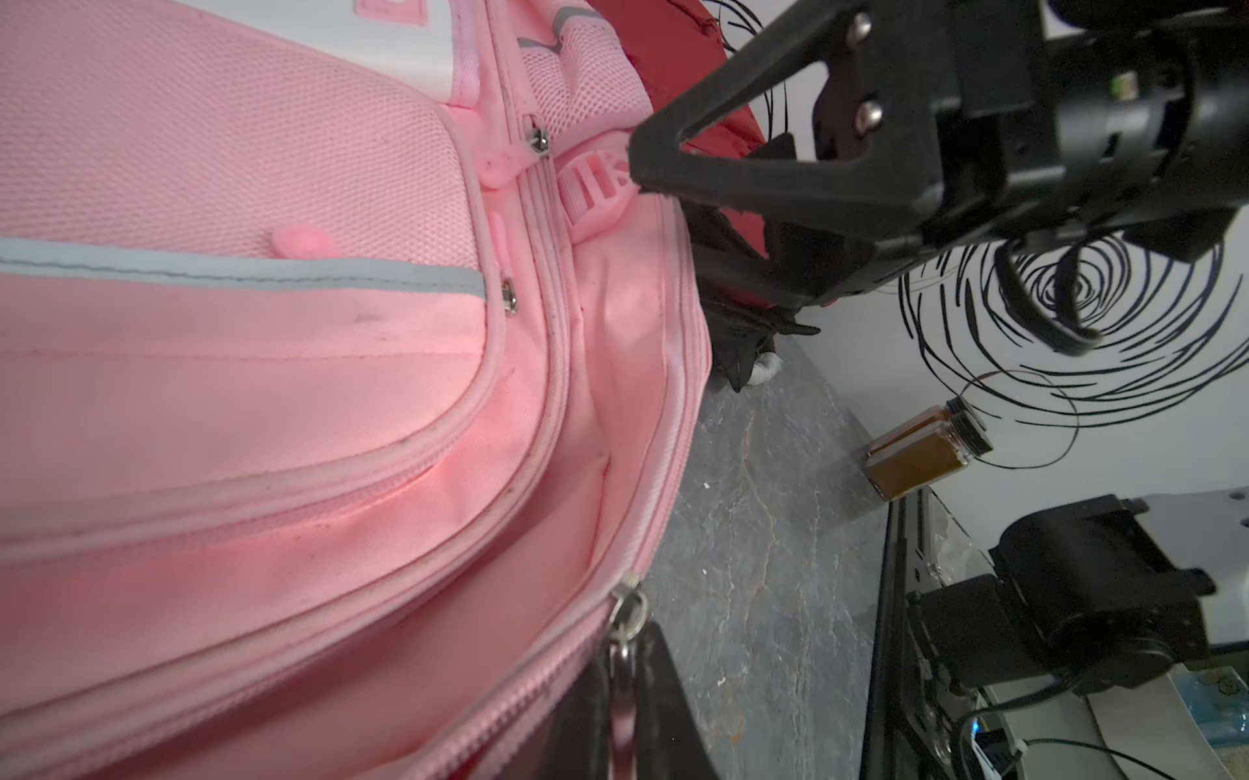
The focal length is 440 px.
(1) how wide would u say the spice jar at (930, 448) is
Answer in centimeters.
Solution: My estimate is 6.4 cm.
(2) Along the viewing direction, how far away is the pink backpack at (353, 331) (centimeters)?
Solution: Roughly 10.8 cm from the viewpoint.
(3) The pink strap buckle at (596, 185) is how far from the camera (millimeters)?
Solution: The pink strap buckle at (596, 185) sits about 171 mm away.
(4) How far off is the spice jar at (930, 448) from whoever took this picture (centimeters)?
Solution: The spice jar at (930, 448) sits about 42.6 cm away.
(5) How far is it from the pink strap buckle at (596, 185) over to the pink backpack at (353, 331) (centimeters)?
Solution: About 10.4 cm.
